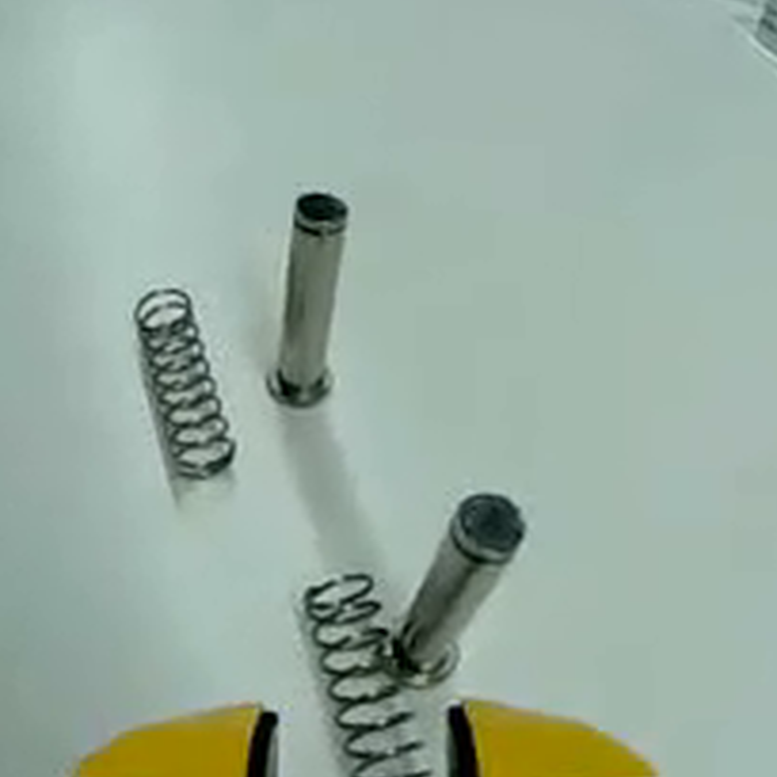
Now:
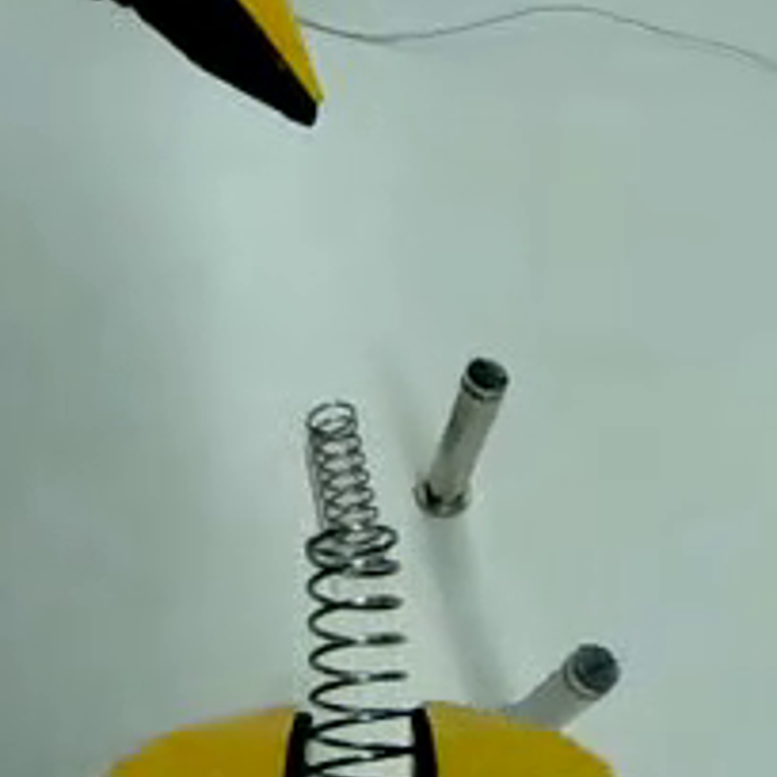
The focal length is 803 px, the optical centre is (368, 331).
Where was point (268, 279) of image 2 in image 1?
[97, 185]
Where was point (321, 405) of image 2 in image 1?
[152, 294]
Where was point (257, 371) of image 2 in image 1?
[84, 274]
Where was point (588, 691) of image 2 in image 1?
[485, 552]
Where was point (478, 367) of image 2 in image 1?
[310, 202]
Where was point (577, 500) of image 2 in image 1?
[458, 375]
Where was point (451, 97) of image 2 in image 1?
[294, 9]
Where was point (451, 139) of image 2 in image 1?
[294, 44]
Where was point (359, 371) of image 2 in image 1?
[198, 263]
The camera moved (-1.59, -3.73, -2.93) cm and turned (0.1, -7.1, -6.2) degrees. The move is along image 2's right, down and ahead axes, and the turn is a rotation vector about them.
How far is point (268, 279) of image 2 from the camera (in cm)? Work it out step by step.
Same point in image 1: (97, 185)
Lens distortion: too large to triangulate
Depth ~ 29.3 cm
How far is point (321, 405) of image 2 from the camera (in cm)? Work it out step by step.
Same point in image 1: (152, 294)
Lens distortion: small
Without the rotation = (152, 294) rotated by (-0.1, 7.1, 6.2) degrees = (261, 279)
Parallax in y = 279 - 405 = -126 px
Pixels from centre = 279 - 331 = -52 px
Depth = (focal length * move down - pixels from centre * move ahead) / parallax = (803 * (-3.73) - (-52) * (-2.93)) / (-126) = (-2995.19 - 152.36) / (-126) = -3147.55 / (-126) = 25.0 cm
